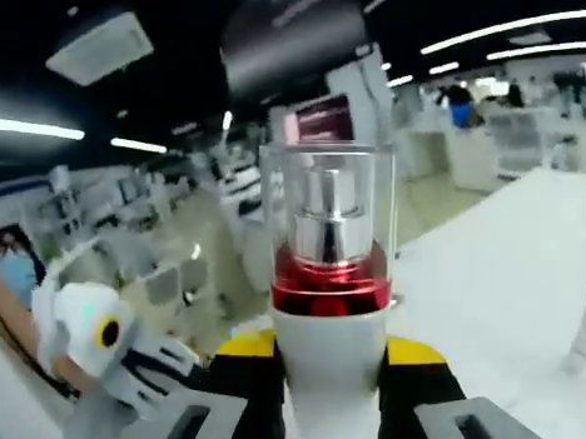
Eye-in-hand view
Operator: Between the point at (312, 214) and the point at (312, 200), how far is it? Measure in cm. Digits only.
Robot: 0.4
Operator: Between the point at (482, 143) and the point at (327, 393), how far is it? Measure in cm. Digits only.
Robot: 262.8
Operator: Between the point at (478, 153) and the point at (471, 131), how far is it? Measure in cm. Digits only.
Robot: 22.1
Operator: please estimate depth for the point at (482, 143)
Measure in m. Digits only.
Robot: 1.917
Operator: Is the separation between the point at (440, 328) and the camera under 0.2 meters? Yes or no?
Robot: no
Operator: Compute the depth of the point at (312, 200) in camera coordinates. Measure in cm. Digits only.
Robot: 6.7
